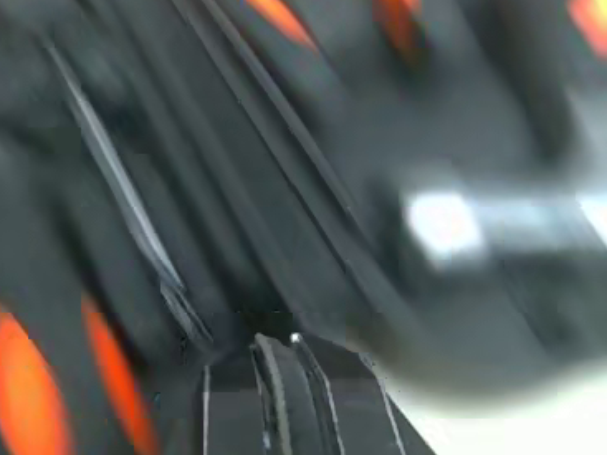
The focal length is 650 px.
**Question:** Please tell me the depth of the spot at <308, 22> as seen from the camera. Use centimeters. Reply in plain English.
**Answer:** Relative to the camera, the spot at <308, 22> sits at a depth of 14.5 cm.

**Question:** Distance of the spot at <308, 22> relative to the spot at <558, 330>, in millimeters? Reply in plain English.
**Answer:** The estimated distance from the spot at <308, 22> to the spot at <558, 330> is 81 mm.

